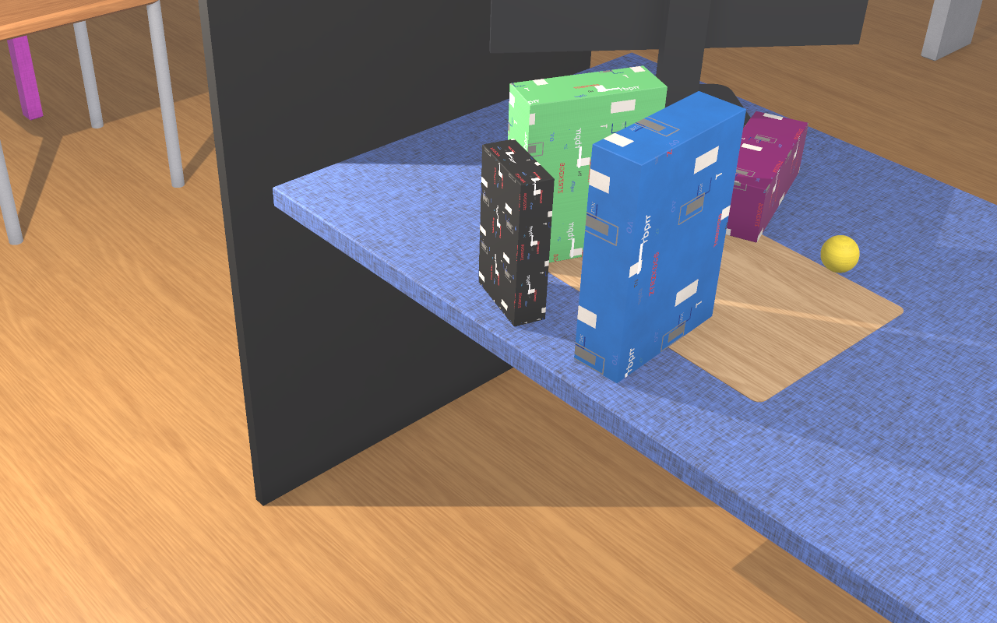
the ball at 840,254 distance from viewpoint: 1.34m
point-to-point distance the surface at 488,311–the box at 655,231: 0.24m
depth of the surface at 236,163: 1.55m
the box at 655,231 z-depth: 1.12m
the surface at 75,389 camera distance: 2.11m
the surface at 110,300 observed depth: 2.33m
